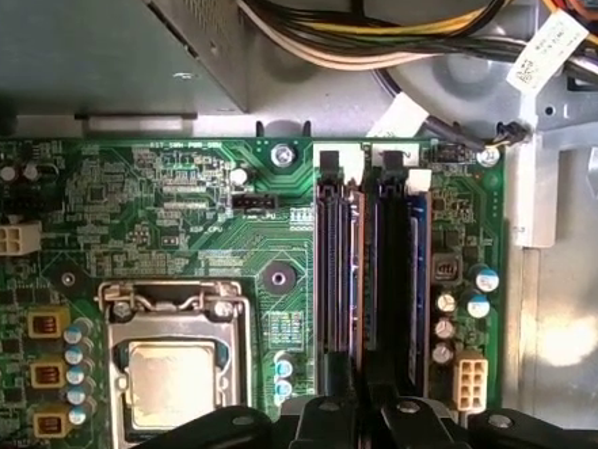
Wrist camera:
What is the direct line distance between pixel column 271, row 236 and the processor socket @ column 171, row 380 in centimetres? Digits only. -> 6.2
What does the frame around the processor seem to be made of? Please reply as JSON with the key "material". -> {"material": "metal"}
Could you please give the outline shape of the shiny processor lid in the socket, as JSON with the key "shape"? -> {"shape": "square"}
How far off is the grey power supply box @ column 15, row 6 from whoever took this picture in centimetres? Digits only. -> 7.1
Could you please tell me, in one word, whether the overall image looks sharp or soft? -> Soft
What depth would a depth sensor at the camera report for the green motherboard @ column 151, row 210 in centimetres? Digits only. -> 19.0
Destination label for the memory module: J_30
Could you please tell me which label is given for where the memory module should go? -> The memory module should go to J_30.
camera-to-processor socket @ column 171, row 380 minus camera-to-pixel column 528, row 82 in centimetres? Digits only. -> 2.6
